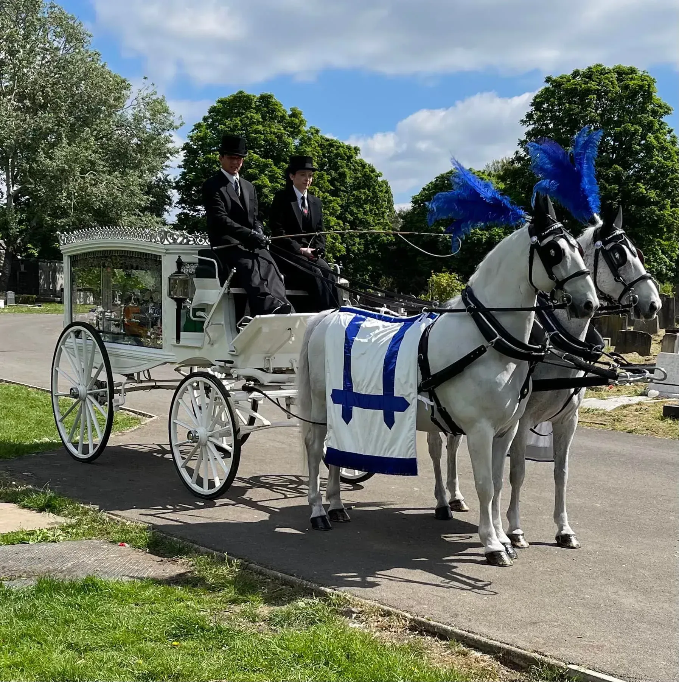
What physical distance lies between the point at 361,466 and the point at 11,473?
14.0 feet

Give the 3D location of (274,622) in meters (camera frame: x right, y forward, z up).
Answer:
(-0.38, 4.47, -1.63)

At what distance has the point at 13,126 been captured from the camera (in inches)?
1553

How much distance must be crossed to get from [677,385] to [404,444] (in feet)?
6.85

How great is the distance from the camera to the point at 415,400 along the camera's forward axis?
18.8 feet

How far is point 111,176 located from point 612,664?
134 feet

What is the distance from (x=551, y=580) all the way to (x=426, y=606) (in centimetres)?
101

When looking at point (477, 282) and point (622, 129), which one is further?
point (622, 129)

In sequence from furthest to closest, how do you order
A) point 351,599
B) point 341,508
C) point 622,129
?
point 622,129, point 341,508, point 351,599

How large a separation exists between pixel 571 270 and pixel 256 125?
36.0m

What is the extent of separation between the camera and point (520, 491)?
6840 millimetres

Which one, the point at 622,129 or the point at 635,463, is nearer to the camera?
the point at 635,463

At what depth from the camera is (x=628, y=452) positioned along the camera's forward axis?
9.51 m

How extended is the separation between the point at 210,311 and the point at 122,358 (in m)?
1.74

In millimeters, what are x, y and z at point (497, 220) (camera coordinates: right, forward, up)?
(1170, 5703, 888)

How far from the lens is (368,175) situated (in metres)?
50.4

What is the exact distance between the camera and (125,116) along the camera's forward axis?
44.1 m

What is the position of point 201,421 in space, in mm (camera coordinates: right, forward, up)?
(-1304, 7312, -766)

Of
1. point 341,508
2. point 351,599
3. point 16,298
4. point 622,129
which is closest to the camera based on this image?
point 351,599

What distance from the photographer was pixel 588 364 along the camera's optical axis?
18.3ft

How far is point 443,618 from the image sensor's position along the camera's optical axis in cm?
457

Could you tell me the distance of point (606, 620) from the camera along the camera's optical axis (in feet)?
14.9

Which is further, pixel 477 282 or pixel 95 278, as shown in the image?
pixel 95 278
